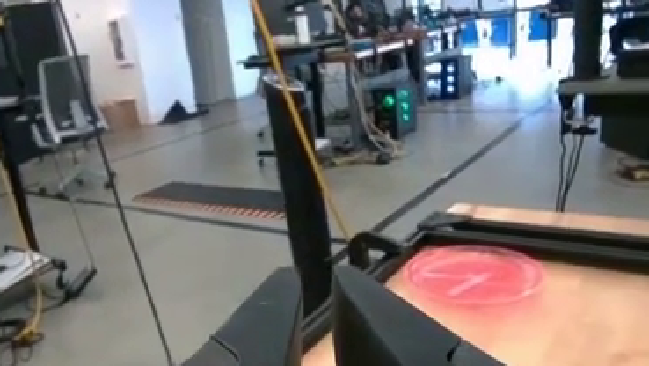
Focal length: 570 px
Depth reading at the spot at pixel <412, 23>?
Answer:
The camera depth at the spot at pixel <412, 23> is 5.81 m.
Is the spot at pixel <71, 349> more in the foreground than the spot at pixel <116, 7>? Answer yes or no.
Answer:
yes
Please compute the straight-line distance between the spot at pixel <71, 349> and the spot at pixel <138, 273>.
Answer:
The spot at pixel <71, 349> and the spot at pixel <138, 273> are 0.75 m apart.
